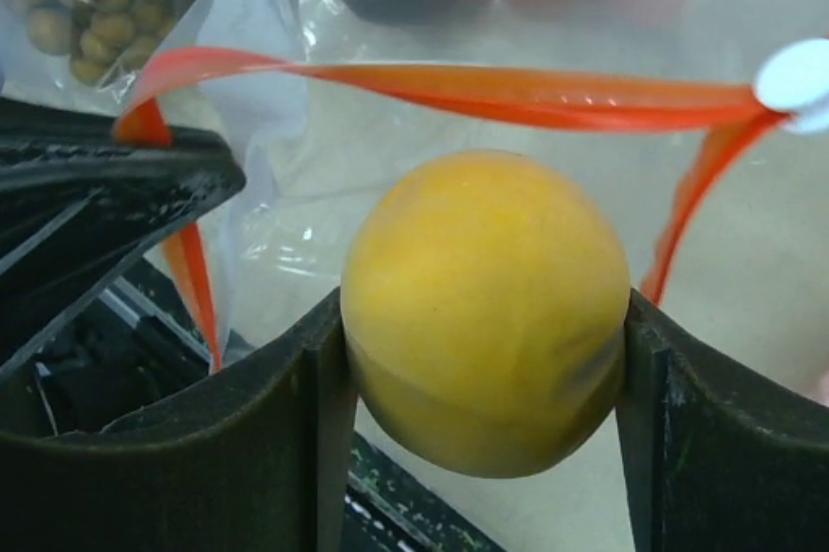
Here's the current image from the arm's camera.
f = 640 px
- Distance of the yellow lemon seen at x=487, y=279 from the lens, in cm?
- About 10.7 cm
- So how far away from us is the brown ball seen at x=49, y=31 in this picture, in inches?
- About 14.6 in
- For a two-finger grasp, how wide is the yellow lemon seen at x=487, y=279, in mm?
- About 51 mm
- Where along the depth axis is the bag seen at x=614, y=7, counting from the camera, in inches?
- About 12.0 in
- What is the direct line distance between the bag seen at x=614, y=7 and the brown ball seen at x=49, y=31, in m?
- About 0.325 m
